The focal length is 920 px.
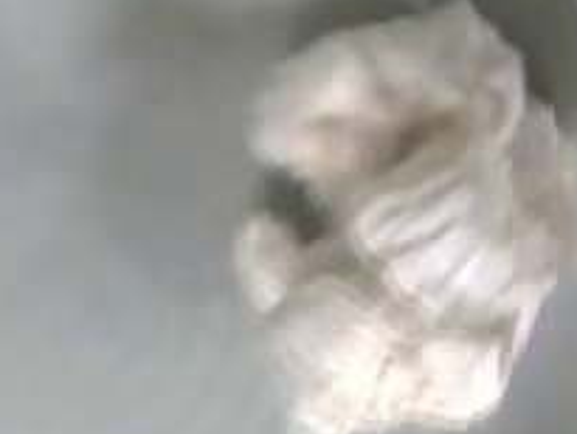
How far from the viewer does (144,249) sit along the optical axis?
0.158 m

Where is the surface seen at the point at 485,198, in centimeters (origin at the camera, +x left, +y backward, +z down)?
(-3.2, -15.7, -0.3)

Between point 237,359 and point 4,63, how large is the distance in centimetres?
6.6

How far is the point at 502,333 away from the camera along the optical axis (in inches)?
6.33

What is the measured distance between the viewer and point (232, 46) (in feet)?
0.509

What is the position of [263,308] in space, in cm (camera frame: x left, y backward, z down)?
(0.5, -16.2, 1.6)

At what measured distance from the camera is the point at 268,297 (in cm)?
16.2

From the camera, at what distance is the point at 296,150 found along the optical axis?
159mm

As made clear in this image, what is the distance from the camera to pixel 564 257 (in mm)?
161

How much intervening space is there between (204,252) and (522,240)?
5.3cm

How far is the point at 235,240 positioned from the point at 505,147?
47 mm

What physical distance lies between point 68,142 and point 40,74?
1.2 cm

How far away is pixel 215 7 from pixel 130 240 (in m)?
0.042

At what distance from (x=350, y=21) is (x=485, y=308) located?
2.10 inches

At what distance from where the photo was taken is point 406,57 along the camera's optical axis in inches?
6.20

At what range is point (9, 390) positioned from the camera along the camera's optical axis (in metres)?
0.158

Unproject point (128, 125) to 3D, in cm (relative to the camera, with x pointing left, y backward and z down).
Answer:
(2.8, -15.4, -1.6)

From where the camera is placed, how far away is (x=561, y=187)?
0.159 meters
